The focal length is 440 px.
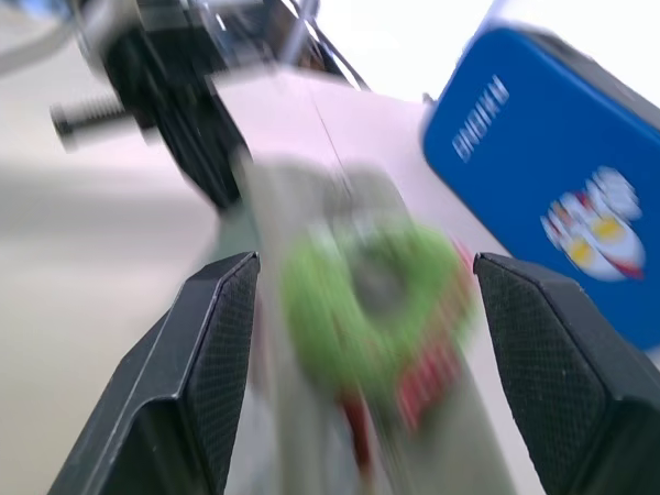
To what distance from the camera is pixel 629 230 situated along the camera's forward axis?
1.362 ft

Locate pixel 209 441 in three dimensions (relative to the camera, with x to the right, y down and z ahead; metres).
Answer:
(-0.018, 0.030, 0.066)

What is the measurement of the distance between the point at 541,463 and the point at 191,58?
0.693 feet

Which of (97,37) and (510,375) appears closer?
(510,375)

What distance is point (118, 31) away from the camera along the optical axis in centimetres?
19.6

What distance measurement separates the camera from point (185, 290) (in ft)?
0.251

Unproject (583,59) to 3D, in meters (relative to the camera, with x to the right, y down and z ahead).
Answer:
(0.279, -0.207, 0.472)

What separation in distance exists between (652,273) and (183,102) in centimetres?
43.7

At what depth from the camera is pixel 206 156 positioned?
21.7 cm

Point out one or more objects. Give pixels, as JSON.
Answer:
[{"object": "keychain", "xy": [365, 309]}]

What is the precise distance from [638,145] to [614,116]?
0.036 m

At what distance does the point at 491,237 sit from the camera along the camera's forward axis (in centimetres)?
52.4

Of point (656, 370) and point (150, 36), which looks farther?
point (150, 36)

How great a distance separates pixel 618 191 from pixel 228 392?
0.458m

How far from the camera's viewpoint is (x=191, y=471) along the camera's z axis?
0.216ft

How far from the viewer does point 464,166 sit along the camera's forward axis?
0.542 m

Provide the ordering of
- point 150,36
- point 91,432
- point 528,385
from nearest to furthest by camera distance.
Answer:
point 91,432 < point 528,385 < point 150,36

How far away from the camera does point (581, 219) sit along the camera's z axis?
44.8 centimetres
